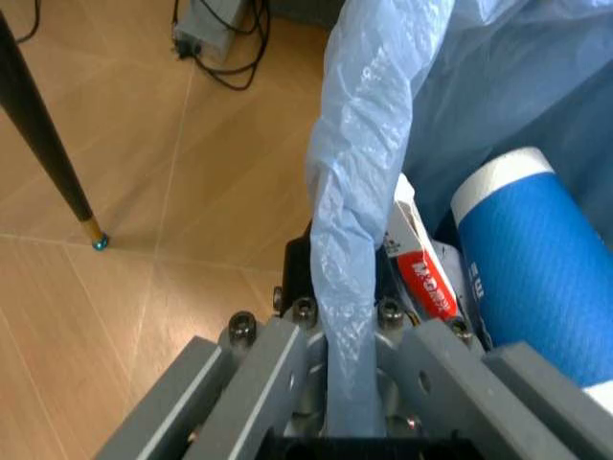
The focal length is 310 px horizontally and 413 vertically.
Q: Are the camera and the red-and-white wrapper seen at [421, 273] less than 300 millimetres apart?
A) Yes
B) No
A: A
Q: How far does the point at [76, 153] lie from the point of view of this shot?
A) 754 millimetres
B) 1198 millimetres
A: A
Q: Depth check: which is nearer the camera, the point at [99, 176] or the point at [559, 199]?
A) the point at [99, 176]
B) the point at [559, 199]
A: B
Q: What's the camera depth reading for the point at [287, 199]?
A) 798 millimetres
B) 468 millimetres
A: A
